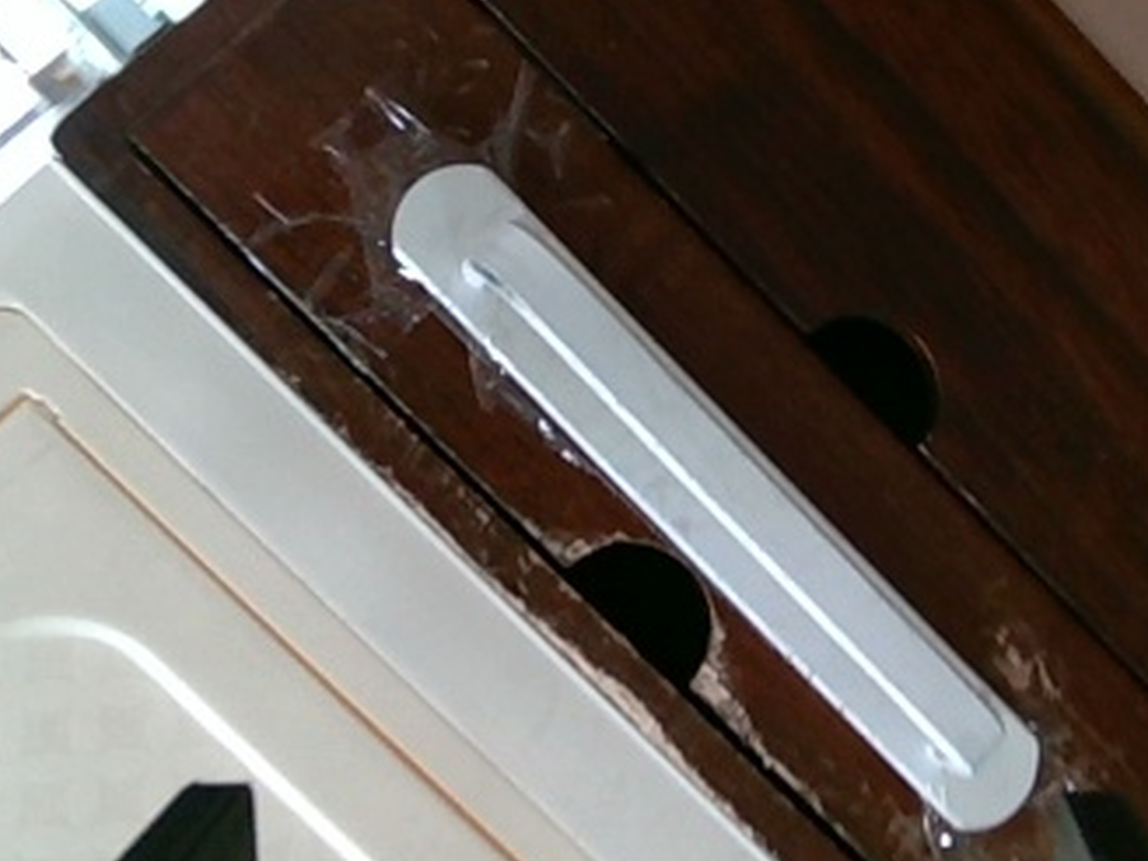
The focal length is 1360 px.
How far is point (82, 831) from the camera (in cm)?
29.0
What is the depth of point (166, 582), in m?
0.298
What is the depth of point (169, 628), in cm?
29.7
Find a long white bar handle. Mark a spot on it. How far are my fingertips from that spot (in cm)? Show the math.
Where the fingertips would meet: pixel (648, 742), depth ≈ 16.3 cm
Long white bar handle: pixel (705, 481), depth ≈ 29.3 cm
Forward = object depth - fingertip depth = 29.3 - 16.3 = 13.0 cm
Right of the fingertips ≈ 0.3 cm
Down from the fingertips ≈ -1.5 cm
Total distance = sqrt(forward^2 + right^2 + down^2) = sqrt(13.0^2 + 0.3^2 + (-1.5)^2) = 13.1 cm
